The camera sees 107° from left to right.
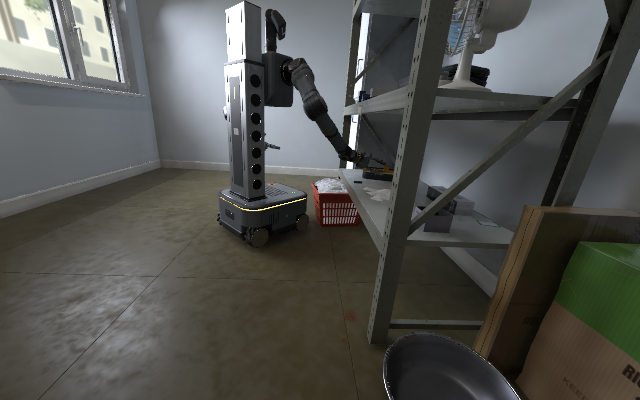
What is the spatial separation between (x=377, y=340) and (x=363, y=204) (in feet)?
1.641

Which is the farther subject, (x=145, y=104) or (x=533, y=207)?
(x=145, y=104)

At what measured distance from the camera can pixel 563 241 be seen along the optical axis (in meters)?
0.584

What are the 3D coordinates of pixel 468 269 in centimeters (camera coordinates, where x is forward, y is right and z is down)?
(121.4, 75.6, 35.4)

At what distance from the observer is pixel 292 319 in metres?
0.874

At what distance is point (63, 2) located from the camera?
6.023 ft

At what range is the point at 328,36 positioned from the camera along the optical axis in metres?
2.656

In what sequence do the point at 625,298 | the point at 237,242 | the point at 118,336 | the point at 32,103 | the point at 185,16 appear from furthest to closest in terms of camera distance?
the point at 185,16 → the point at 32,103 → the point at 237,242 → the point at 118,336 → the point at 625,298

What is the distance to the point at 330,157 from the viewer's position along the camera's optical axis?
3087mm

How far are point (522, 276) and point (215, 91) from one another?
3.145 metres

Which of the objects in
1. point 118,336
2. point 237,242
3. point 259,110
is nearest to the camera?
point 118,336

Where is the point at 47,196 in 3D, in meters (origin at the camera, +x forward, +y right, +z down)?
(1.712, -1.956, -0.025)

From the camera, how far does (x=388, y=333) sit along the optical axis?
0.843 metres

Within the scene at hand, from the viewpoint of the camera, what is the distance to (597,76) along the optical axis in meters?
0.596

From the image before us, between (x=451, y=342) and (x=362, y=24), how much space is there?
1975 millimetres

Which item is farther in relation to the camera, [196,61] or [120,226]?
[196,61]

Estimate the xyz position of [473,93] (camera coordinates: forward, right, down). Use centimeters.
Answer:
(60.1, 38.6, -26.8)

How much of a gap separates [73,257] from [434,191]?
174.2 cm

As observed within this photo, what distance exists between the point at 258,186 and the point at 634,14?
4.424 feet

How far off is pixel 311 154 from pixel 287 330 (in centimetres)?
246.6

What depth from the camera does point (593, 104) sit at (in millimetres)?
579

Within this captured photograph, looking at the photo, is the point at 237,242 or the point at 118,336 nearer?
the point at 118,336

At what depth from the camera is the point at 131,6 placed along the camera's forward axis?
7.961 feet
